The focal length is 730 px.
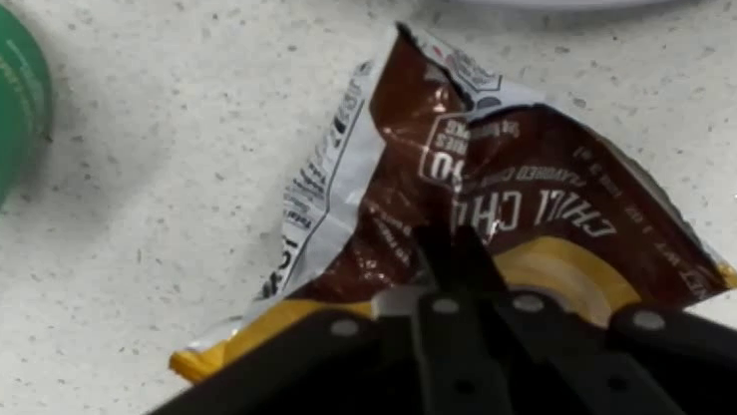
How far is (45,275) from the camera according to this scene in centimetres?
23.6

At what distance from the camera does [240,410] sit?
98 mm

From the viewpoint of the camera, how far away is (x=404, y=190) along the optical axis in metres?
0.158

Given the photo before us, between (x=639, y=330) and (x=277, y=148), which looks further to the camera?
(x=277, y=148)

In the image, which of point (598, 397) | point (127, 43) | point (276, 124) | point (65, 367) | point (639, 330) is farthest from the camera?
point (65, 367)

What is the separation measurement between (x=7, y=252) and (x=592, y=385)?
0.645ft

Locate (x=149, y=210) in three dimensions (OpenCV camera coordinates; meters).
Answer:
(-0.070, 0.001, 0.226)

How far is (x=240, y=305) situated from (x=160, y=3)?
4.40 inches

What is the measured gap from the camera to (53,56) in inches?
7.57

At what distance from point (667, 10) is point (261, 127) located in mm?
120

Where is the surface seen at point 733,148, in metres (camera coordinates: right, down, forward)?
(0.116, -0.019, 0.243)

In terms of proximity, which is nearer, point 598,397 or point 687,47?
point 598,397

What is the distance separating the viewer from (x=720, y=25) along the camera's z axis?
0.216 meters

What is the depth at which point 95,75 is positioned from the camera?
0.646 feet

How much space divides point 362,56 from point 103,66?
0.237 feet

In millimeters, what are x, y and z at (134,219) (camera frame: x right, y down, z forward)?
(-75, 4, 227)

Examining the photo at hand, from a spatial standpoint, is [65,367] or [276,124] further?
[65,367]

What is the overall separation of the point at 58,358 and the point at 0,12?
0.137m

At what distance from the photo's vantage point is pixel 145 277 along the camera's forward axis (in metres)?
0.242

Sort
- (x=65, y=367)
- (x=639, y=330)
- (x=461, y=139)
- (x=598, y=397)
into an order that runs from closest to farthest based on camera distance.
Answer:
1. (x=598, y=397)
2. (x=639, y=330)
3. (x=461, y=139)
4. (x=65, y=367)

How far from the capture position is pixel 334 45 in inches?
7.96

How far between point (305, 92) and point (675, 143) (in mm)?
120

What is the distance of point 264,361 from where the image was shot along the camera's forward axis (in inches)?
4.27
